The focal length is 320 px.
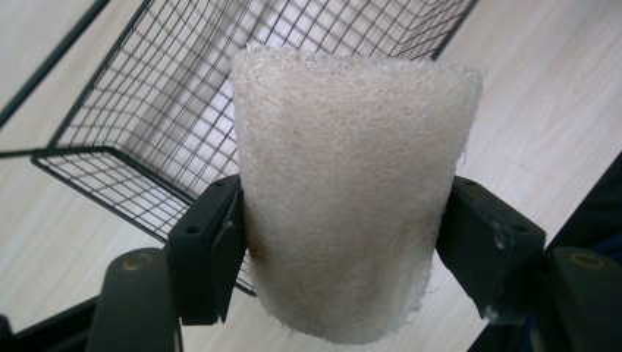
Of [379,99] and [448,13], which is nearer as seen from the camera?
[379,99]

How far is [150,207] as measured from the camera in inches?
9.98

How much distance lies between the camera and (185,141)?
9.87 inches

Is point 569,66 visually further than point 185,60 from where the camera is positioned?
Yes

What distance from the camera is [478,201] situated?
0.080 m

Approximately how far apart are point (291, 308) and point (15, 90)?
27.7cm

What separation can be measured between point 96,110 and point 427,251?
0.258 metres

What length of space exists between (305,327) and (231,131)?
0.632ft

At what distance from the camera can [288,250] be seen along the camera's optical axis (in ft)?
0.258

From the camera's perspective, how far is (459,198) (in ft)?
0.276

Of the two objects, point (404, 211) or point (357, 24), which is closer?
point (404, 211)

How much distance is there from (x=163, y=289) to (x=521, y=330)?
0.426m

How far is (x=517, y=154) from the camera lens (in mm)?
279

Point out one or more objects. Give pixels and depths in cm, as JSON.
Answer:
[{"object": "pale loofah-type sponge", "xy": [345, 191], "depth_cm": 6.9}]

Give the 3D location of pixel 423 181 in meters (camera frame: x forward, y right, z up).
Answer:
(0.072, 0.025, -0.001)

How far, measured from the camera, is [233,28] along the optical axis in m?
0.246

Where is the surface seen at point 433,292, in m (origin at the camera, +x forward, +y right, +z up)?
(0.286, 0.110, -0.105)

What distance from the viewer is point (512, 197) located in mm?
283
